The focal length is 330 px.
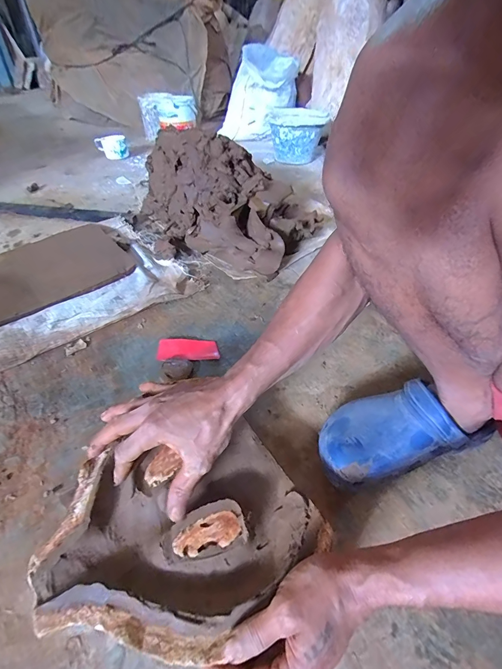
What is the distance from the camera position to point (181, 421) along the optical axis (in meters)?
0.335

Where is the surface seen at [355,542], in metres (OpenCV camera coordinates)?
(0.119, 0.236, 0.373)

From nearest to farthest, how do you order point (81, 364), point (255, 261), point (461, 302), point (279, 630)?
point (461, 302) < point (279, 630) < point (81, 364) < point (255, 261)

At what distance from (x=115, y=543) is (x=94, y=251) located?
67.2cm

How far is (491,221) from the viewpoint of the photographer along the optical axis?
16.9 centimetres

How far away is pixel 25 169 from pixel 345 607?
1.602m

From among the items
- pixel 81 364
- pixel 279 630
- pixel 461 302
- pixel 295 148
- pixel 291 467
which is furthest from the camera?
pixel 295 148

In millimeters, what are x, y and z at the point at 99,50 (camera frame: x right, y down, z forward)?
(-766, -1438, 1663)

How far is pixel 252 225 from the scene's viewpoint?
765 millimetres

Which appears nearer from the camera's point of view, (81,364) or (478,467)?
(478,467)

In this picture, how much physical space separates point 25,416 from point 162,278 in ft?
1.231

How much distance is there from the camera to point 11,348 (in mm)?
572

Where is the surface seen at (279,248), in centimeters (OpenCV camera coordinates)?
(6.4, -19.3, 73.4)

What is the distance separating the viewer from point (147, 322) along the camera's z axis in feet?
2.086

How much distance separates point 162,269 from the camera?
0.760 metres

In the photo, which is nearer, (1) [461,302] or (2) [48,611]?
(1) [461,302]

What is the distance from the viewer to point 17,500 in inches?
15.75

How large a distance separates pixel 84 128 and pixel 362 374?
2.030 metres

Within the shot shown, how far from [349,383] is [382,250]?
370 mm

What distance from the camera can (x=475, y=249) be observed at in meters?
0.181

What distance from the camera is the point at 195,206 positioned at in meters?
0.815

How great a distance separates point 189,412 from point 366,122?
0.283 m

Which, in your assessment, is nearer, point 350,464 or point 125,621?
point 125,621
